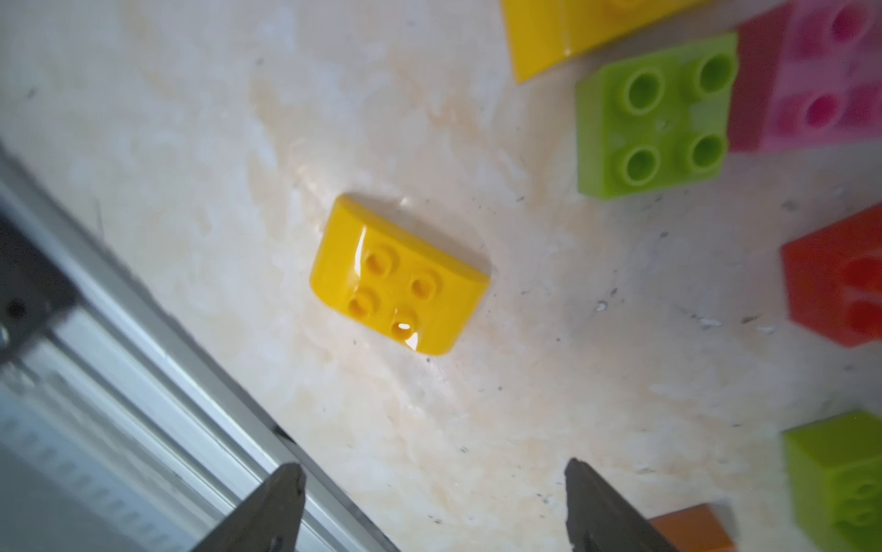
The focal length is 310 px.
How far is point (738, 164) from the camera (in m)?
0.099
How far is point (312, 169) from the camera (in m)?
0.111
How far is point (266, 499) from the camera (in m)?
0.075
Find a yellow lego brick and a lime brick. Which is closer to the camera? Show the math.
Yellow lego brick: pixel (390, 280), depth: about 10.4 cm
Lime brick: pixel (653, 102), depth: about 7.8 cm
Compare the depths: 7.8 < 10.4
Closer to the camera: lime brick
